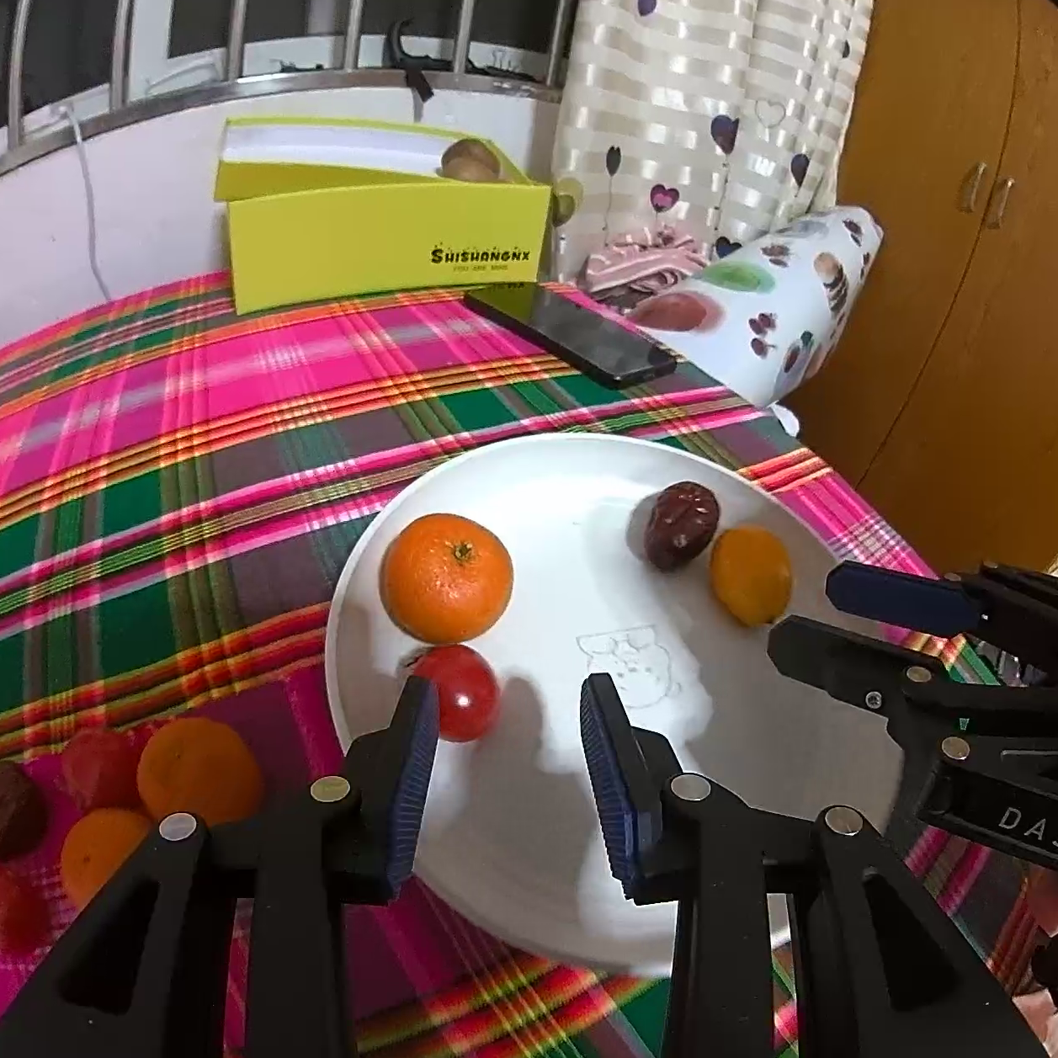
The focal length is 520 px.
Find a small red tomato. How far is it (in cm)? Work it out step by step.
Pixel: (468, 690)
Opposite edges: (441, 647), (481, 737)
Apparent size = √((481 − 441)² + (737 − 647)²) = 98 px
Physical size ≈ 2.7 cm
Distance from the camera = focal length × physical size ÷ apparent size = 520 × 2.7 ÷ 98 = 14.3 cm
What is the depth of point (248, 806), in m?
0.11
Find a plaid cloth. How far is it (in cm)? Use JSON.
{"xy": [118, 523], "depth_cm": 18.4}
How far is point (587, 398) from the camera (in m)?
0.29
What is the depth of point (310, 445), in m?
0.23
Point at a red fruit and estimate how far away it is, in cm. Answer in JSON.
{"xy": [98, 762], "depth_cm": 10.2}
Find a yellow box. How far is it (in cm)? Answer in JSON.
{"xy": [314, 227], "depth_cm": 31.2}
